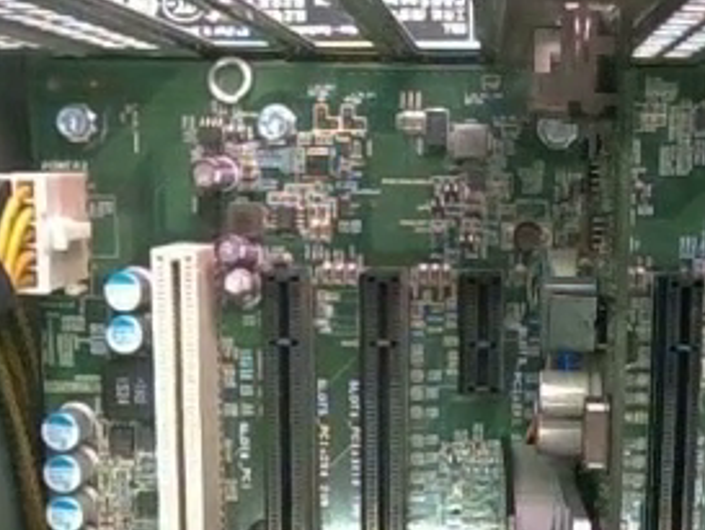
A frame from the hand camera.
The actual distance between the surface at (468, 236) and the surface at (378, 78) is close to four centimetres.
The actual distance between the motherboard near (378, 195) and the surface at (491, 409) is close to five centimetres.
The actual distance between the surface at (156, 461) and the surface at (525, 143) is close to eleven centimetres.
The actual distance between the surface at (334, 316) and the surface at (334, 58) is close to five centimetres.
